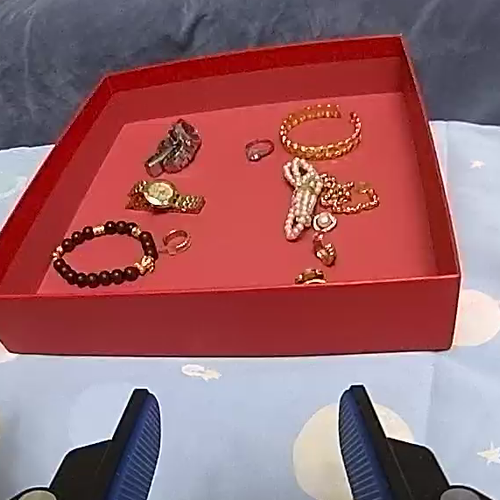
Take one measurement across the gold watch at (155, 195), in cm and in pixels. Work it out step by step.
True span ~ 4.9 cm
Endpoints: (129, 195), (202, 197)
Apparent span = sqrt((202 - 129)**2 + (197 - 195)**2) = 73 px
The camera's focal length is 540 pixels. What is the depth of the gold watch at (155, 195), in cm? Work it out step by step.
Depth = focal length * true span / apparent span = 540 * 4.9 / 73 = 36.2 cm
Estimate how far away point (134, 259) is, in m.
0.318
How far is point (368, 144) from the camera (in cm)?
35.0
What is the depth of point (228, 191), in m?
0.347
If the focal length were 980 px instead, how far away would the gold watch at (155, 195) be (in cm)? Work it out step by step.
Depth = focal length * true span / apparent span = 980 * 4.9 / 73 = 65.8 cm
